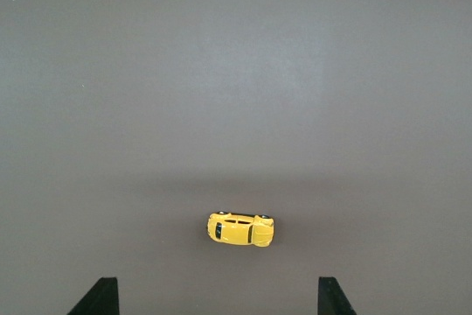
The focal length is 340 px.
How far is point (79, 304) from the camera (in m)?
0.130
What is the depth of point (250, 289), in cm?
56.9
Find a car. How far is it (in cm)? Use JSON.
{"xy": [239, 229], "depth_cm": 52.1}
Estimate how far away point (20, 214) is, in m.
0.568
